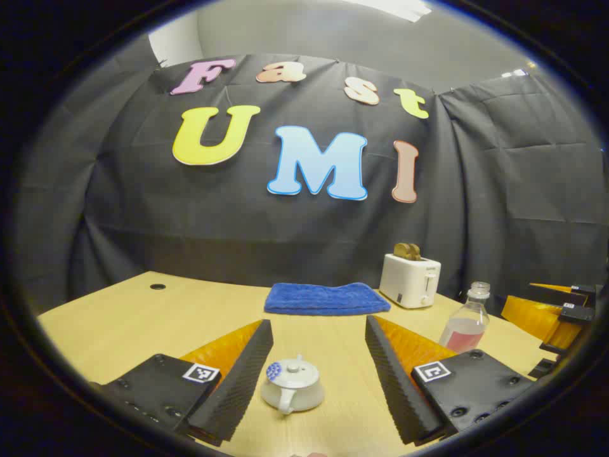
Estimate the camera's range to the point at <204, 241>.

Looks like 687 millimeters.

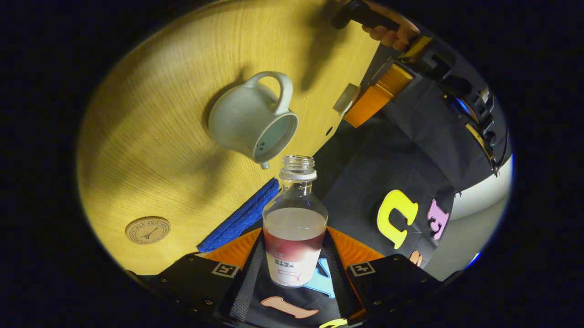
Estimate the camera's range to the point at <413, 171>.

Looks like 675 millimeters.

